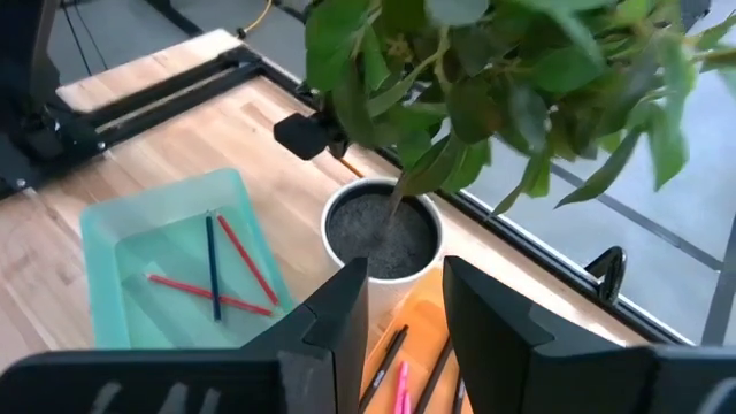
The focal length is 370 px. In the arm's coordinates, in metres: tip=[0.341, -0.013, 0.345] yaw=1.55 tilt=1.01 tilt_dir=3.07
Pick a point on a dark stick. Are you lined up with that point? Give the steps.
Dark stick: at (214, 270)
Where the gripper would land if lowered vertically: below the picture
Offset right in the picture: about -0.194 m
Offset up in the picture: about 0.173 m
Picture right, in the arm's axes = (cos(yaw), sin(yaw)) = (cos(1.55), sin(1.55)) = (0.021, 1.000)
Picture up, in the arm's axes = (-sin(yaw), cos(yaw)) = (-1.000, 0.021)
Move = offset right * picture right + offset up * picture up = -0.194 * (0.021, 1.000) + 0.173 * (-1.000, 0.021) = (-0.177, -0.190) m
New position = tip + move = (0.341, -0.013) + (-0.177, -0.190) = (0.164, -0.203) m
Length of the move = sqrt((-0.177)^2 + (-0.190)^2) = 0.260 m
Lined up (within 0.02 m)? 0.260 >= 0.02, so no
